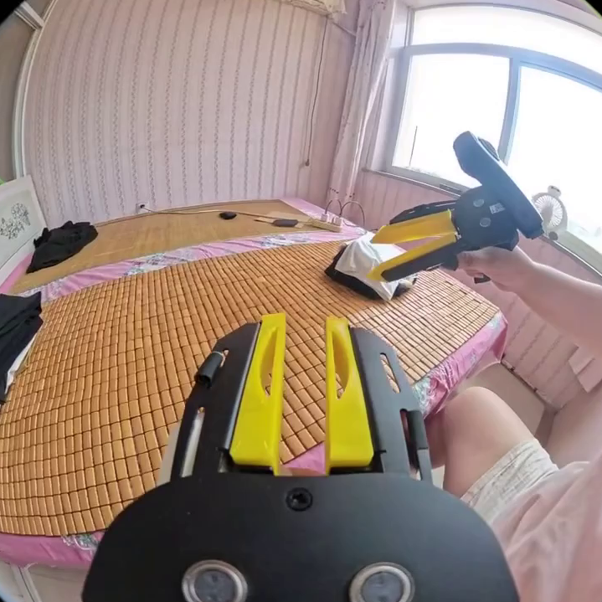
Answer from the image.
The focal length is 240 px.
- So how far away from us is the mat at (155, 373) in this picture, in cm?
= 49.6
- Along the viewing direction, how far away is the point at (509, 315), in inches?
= 52.8
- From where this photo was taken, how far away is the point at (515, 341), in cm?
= 130.3
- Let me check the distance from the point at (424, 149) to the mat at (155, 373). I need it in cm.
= 258.1
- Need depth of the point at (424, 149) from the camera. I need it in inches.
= 71.2
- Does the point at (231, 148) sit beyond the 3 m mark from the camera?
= no
